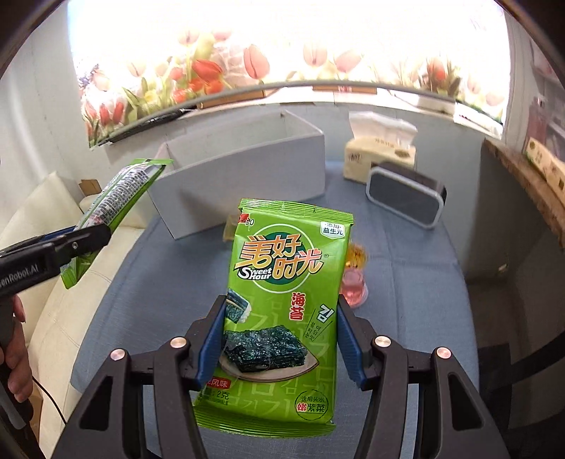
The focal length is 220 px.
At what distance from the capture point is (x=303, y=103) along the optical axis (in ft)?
1.54

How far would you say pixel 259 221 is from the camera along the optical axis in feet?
0.44

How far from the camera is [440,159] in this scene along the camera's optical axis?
0.46 metres

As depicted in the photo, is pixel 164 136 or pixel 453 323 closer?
pixel 453 323

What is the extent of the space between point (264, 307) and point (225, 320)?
22 millimetres

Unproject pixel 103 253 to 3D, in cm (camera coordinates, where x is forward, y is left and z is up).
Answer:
(74.1, 78.5, -4.3)

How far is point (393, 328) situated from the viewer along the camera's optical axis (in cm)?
20.8

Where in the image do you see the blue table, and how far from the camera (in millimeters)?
[406, 275], 250 millimeters

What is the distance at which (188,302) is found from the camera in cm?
26.6

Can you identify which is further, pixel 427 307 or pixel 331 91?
pixel 331 91

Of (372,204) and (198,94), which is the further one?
(198,94)

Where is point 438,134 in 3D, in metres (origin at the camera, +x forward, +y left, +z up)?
(0.413, -0.432, 0.298)

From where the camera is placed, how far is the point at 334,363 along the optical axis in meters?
0.10

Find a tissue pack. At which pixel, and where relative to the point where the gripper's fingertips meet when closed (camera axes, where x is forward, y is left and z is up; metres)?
[381, 155], offset (0.202, -0.181, 0.193)

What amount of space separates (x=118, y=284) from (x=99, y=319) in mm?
73

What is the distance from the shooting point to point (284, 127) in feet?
1.50

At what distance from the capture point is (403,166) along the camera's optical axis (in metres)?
0.31

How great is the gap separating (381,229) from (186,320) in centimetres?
31.0

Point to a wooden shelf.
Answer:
(523,184)

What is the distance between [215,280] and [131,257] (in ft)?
0.65
